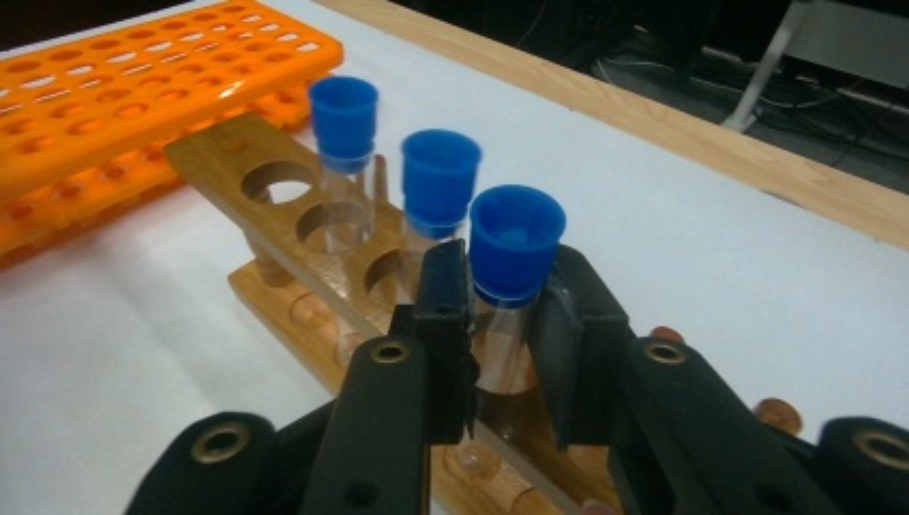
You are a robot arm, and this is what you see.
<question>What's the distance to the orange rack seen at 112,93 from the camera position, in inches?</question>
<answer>Close to 10.2 in.</answer>
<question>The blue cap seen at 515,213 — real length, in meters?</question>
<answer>Maybe 0.020 m.</answer>
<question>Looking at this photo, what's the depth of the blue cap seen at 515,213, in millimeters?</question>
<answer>It's 77 mm away.</answer>
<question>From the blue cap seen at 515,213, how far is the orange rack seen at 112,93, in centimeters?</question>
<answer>The distance is about 28.3 cm.</answer>
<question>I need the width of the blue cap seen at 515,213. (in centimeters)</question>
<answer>Just about 1.4 cm.</answer>
